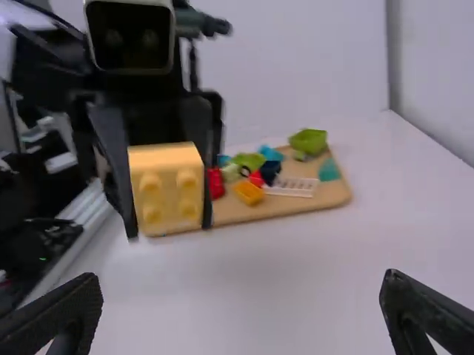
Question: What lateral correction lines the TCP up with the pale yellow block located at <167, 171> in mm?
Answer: 32 mm left.

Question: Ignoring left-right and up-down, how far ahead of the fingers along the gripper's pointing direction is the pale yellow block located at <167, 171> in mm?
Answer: 47 mm.

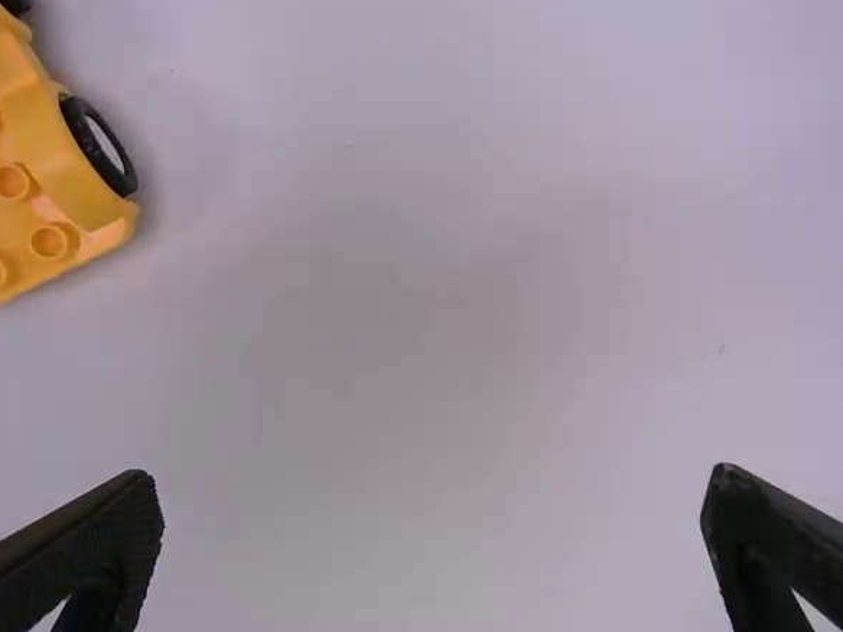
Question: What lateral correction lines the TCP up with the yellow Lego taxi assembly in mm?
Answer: 85 mm left.

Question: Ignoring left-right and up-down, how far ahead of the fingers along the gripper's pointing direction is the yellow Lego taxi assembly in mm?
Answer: 53 mm.

